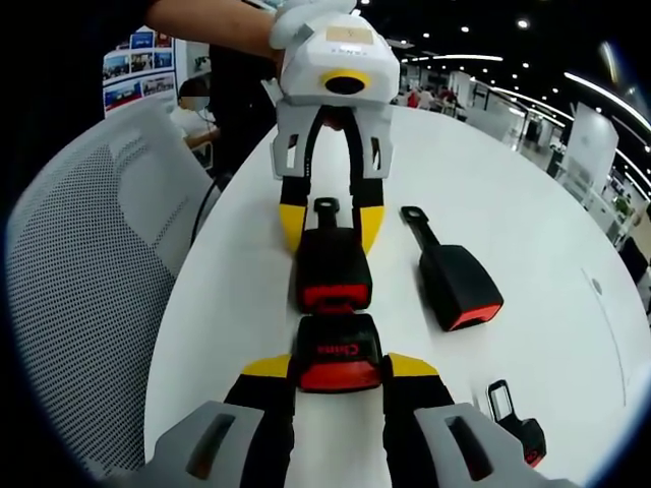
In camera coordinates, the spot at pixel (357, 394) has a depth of 4.5 inches.
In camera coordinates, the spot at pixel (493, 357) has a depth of 4.8 inches.
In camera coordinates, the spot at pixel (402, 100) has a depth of 160.3 inches.
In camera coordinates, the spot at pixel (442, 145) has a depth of 19.8 inches.
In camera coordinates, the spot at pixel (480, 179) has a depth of 14.0 inches.
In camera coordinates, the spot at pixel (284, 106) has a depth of 5.3 inches.
